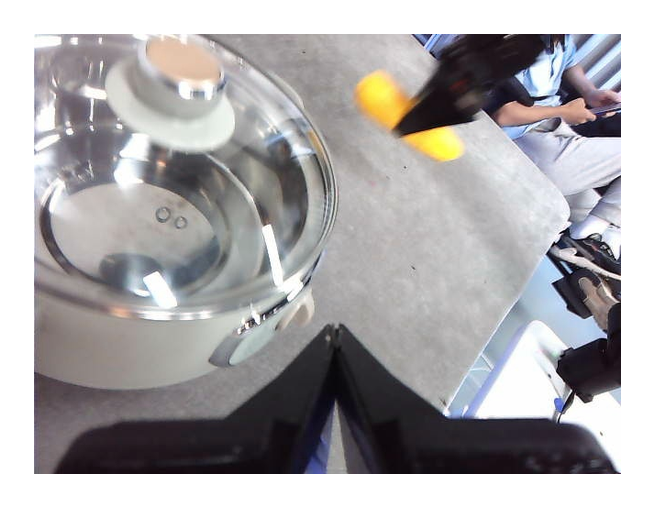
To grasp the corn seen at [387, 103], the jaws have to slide right.
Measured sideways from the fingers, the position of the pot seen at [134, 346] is 4.2 inches to the left.
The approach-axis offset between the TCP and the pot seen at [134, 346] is 3.1 inches.
